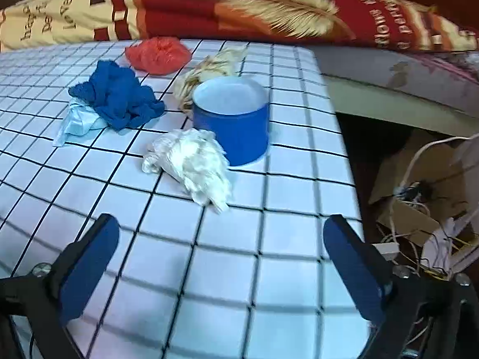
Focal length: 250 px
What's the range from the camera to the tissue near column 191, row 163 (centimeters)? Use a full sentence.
Measured from the camera, the tissue near column 191, row 163 is 18.9 centimeters away.
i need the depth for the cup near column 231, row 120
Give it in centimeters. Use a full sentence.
From the viewpoint of this photo, the cup near column 231, row 120 is 20.1 centimeters away.
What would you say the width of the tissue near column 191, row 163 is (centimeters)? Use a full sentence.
The tissue near column 191, row 163 is approximately 4.5 centimeters in width.
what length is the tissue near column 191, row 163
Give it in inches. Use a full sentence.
A ruler laid along the tissue near column 191, row 163 would read about 2.8 inches.
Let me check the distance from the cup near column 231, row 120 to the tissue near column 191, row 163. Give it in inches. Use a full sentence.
The straight-line distance between the cup near column 231, row 120 and the tissue near column 191, row 163 is 1.9 inches.
